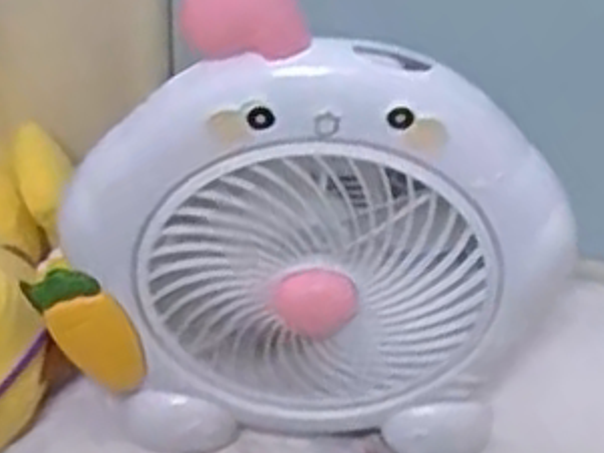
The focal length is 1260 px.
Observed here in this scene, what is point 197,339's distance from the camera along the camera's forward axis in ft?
2.312

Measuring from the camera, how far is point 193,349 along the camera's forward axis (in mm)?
709

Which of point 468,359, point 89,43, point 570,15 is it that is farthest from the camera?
point 570,15

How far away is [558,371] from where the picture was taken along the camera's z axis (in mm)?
771

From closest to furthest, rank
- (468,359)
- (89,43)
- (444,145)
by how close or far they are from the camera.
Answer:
(444,145) → (468,359) → (89,43)

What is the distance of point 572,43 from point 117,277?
48.7 centimetres

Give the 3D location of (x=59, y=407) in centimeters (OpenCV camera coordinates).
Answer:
(-14.2, 10.6, 74.3)

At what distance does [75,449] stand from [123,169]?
0.645 feet

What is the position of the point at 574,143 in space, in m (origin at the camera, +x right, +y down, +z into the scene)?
(0.229, -0.070, 1.050)

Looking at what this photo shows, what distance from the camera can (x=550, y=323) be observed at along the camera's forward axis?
0.787 meters

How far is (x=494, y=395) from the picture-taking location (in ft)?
2.507

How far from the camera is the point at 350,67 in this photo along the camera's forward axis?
59.5cm

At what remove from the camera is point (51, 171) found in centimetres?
74.9

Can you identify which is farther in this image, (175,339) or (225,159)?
(175,339)

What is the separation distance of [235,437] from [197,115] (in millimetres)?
227

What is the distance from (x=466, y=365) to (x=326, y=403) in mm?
87

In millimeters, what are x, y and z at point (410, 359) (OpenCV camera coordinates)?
(61, 74, 702)

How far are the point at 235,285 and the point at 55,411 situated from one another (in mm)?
145

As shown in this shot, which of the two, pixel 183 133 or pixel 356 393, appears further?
pixel 356 393

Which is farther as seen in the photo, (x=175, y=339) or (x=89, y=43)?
(x=89, y=43)

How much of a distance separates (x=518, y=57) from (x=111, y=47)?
13.33 inches

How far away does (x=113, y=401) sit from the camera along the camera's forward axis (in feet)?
2.408

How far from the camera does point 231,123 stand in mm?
602
